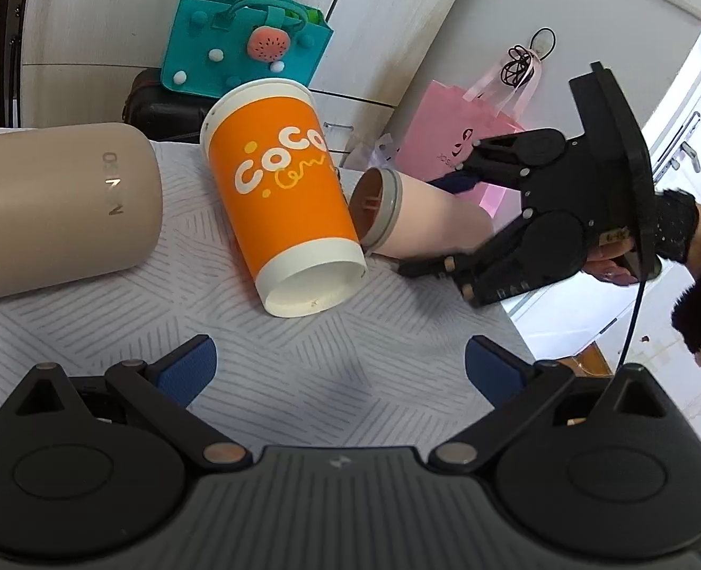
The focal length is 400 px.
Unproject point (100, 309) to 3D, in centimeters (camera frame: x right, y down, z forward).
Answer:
(-12.6, 1.6, 17.2)

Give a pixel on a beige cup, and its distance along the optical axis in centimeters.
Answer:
(52, 205), 12.4 centimeters

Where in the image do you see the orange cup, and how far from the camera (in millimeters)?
(280,194), 200 millimeters

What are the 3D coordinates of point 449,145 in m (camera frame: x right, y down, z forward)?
(0.243, -0.335, 0.895)

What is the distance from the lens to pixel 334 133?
1120 mm

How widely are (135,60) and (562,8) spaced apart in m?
0.989

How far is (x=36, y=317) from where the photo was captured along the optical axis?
0.488 feet

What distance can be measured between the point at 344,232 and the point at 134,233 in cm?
10.4

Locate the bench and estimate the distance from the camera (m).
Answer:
[68, 354], 0.149 m

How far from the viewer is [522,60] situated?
72.2cm

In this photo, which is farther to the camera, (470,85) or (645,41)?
(470,85)

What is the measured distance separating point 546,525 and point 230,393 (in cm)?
16.2

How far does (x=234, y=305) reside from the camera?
0.704 ft

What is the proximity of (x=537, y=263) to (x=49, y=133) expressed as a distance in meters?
0.268

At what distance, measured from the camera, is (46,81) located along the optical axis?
0.589m

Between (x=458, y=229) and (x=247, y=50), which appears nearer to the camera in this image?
(x=458, y=229)

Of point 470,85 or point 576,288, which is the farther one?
point 576,288

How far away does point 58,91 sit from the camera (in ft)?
2.049

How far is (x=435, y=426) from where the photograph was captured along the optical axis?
22.2cm

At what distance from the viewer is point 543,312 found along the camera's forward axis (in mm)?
1031
